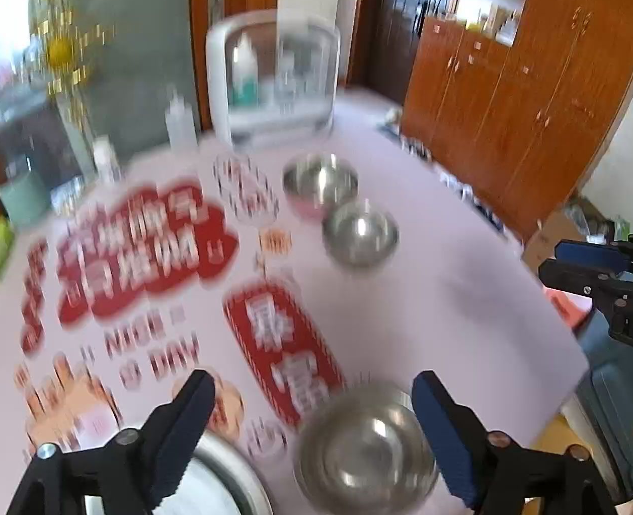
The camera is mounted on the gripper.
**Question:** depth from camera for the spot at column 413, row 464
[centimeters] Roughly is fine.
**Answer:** 28 centimeters

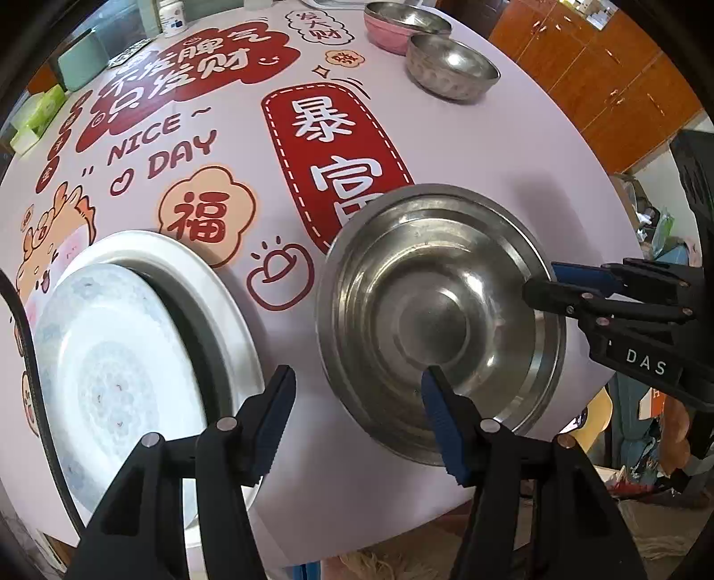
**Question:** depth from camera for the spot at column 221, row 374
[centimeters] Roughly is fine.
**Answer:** 13 centimeters

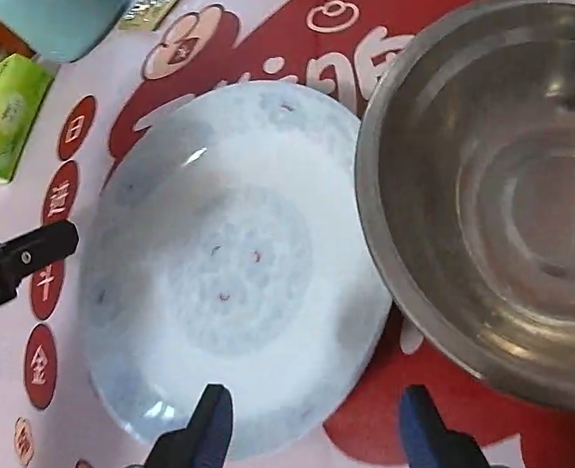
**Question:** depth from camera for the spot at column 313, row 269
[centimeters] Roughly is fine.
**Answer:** 18 centimeters

